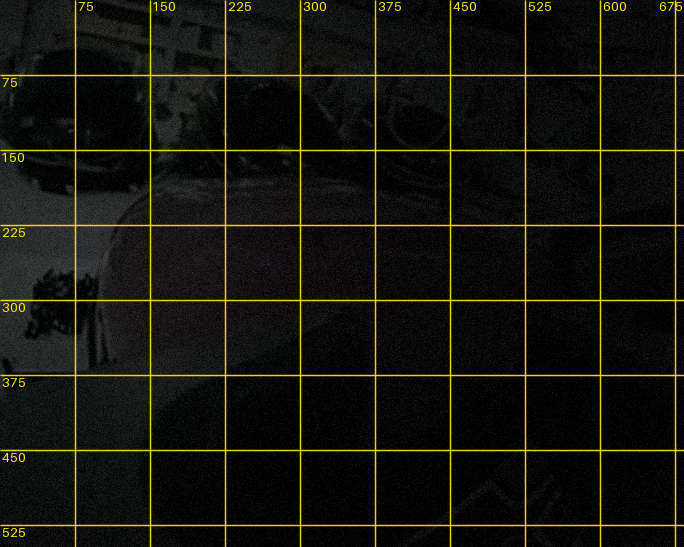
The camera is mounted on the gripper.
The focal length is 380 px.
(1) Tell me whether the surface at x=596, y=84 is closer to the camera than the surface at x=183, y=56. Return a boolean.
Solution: True
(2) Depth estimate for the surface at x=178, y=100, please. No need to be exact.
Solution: Roughly 4495 millimeters.
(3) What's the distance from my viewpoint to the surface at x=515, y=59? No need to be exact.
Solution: Roughly 773 millimeters.
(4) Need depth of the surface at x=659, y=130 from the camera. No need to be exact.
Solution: Roughly 3016 millimeters.
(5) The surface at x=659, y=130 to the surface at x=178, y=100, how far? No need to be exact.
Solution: Roughly 5764 millimeters.
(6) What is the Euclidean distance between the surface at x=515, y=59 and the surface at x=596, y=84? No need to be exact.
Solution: Roughly 254 millimeters.
